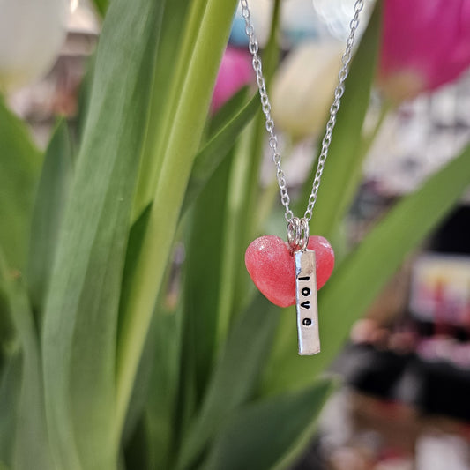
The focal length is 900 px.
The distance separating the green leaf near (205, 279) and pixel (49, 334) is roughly 7 cm.
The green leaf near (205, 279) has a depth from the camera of 29 cm.
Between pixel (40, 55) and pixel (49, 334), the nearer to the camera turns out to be pixel (49, 334).
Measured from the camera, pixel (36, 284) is 26 cm away.
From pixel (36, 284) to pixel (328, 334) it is 9 cm.
